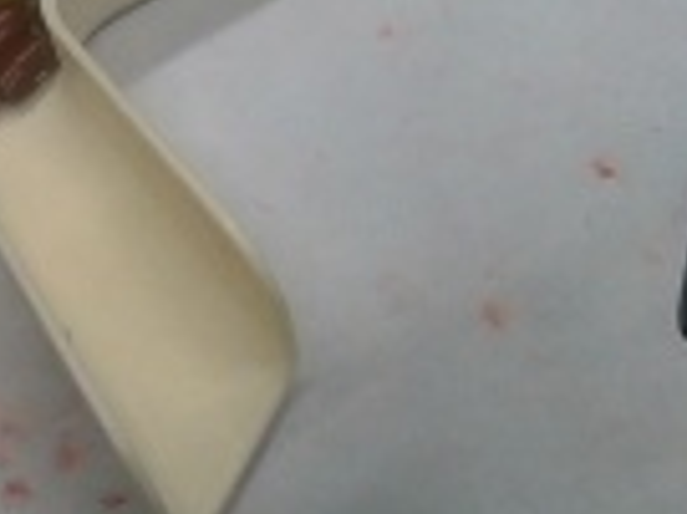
please estimate depth for point [22, 94]
a: 174 mm
b: 297 mm
a
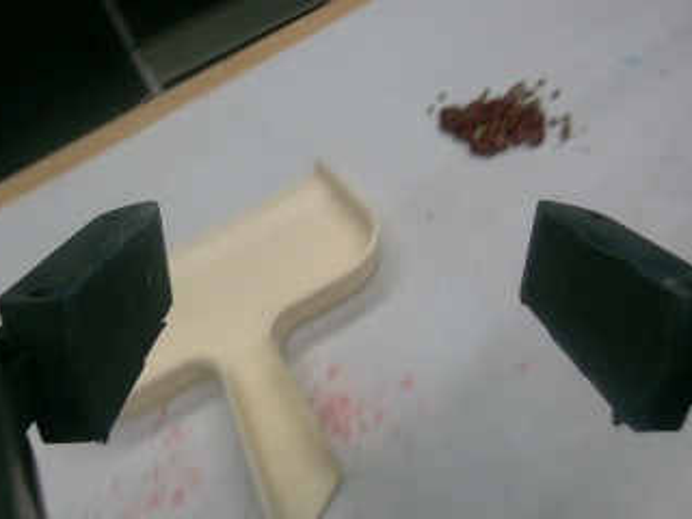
please estimate depth for point [619, 491]
a: 153 mm
b: 72 mm
a
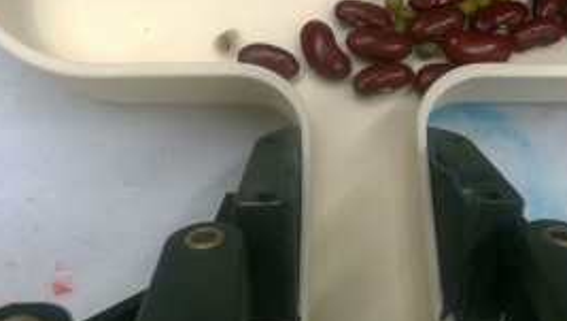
please estimate depth for point [69, 245]
a: 169 mm
b: 50 mm
c: 75 mm
d: 113 mm
d
